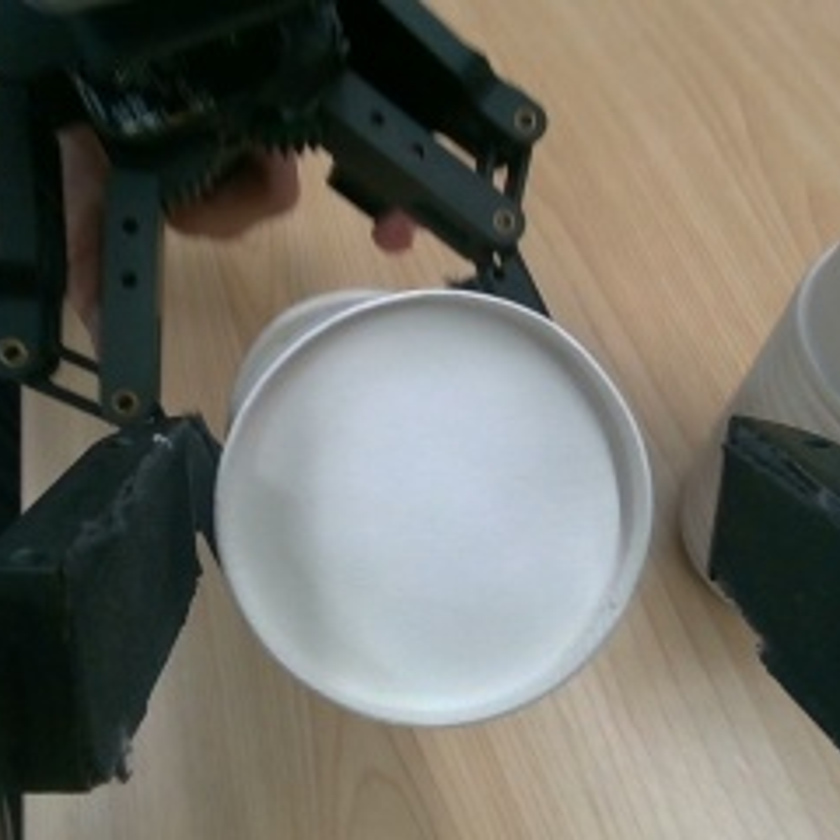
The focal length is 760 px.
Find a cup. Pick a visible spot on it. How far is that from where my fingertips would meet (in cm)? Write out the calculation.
Where the fingertips would meet: pixel (447, 463), depth ≈ 11.2 cm
Cup: pixel (432, 512), depth ≈ 10.2 cm
Ahead = object depth − fingertip depth = 10.2 − 11.2 = -1.0 cm
Right of the fingertips ≈ -0.3 cm
Down from the fingertips ≈ 0.6 cm
Total distance = √(ahead² + right² + down²) = √((-1.0)² + (-0.3)² + 0.6²) = 1.2 cm
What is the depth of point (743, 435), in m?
0.093
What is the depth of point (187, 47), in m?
0.138
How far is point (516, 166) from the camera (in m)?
0.162
